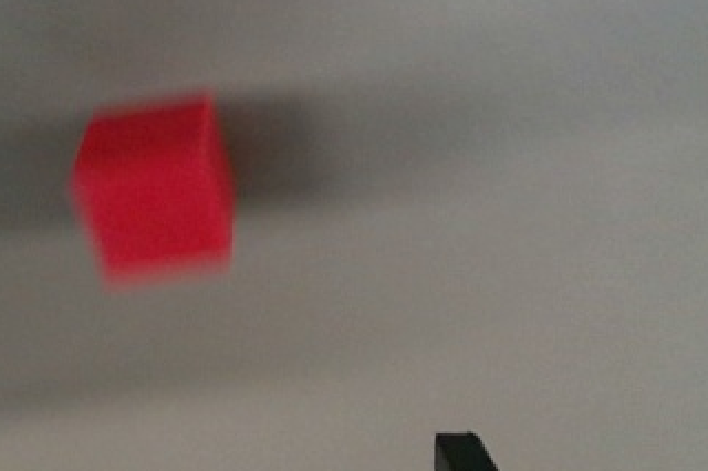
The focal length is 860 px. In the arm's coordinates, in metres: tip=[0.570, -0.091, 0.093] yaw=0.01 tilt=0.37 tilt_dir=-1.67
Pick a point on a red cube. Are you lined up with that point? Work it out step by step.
Red cube: pixel (153, 186)
Going straight down, the gripper lands at: (206, 239)
Gap right in the image ≈ -0.013 m
Gap up in the image ≈ 0.016 m
Image right, in the arm's axes = (cos(yaw), sin(yaw)) = (cos(0.01), sin(0.01)) = (1.000, 0.010)
Image up, in the arm's axes = (-sin(yaw), cos(yaw)) = (-0.010, 1.000)
Move = gap right × image right + gap up × image up = -0.013 × (1.000, 0.010) + 0.016 × (-0.010, 1.000) = (-0.013, 0.016) m
Target = tip + move = (0.570, -0.091) + (-0.013, 0.016) = (0.557, -0.075) m
Length of the move = √((-0.013)² + 0.016²) = 0.021 m
Lined up (within 0.02 m)? 0.021 ≥ 0.02, so no
